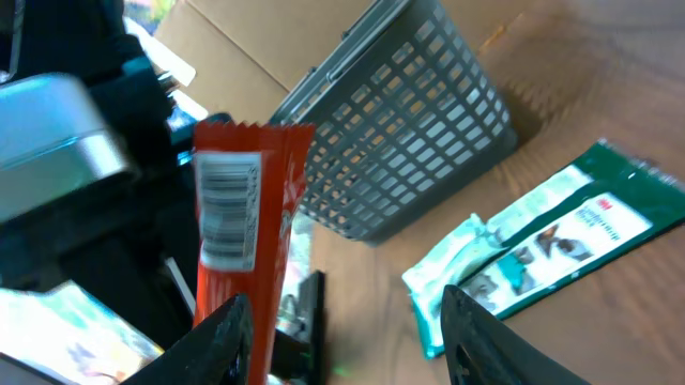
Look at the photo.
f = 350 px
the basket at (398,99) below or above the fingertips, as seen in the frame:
above
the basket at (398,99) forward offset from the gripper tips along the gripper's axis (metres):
0.40
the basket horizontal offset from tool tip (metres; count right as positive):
+0.08
